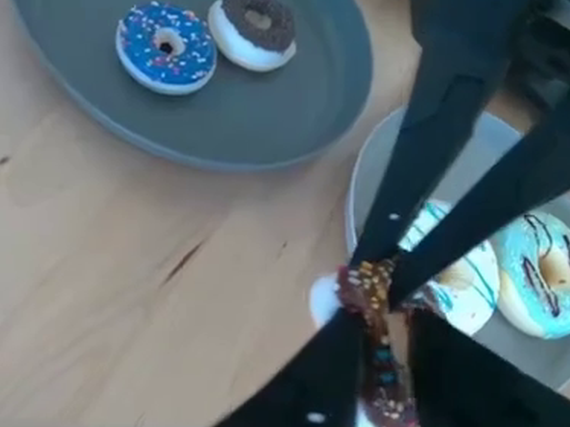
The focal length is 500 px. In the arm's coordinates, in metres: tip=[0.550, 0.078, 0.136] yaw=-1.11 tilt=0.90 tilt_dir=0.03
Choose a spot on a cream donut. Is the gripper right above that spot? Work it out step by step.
Cream donut: pixel (546, 281)
Where the gripper would land: (207, 411)
Offset right in the image ≈ 0.188 m
Offset up in the image ≈ 0.084 m
Image right, in the arm's axes = (cos(yaw), sin(yaw)) = (cos(-1.11), sin(-1.11)) = (0.445, -0.896)
Image up, in the arm's axes = (-sin(yaw), cos(yaw)) = (0.896, 0.445)
Move = offset right × image right + offset up × image up = 0.188 × (0.445, -0.896) + 0.084 × (0.896, 0.445) = (0.159, -0.131) m
Goal = tip + move = (0.550, 0.078) + (0.159, -0.131) = (0.709, -0.053) m
Length of the move = √(0.159² + (-0.131)²) = 0.206 m
Lined up (within 0.02 m)? 0.206 ≥ 0.02, so no
